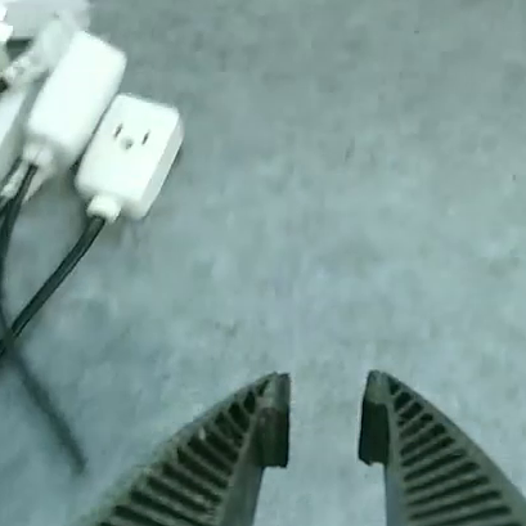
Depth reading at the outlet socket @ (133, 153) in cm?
~22.9 cm.
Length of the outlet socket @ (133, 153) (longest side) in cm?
~4.4 cm.
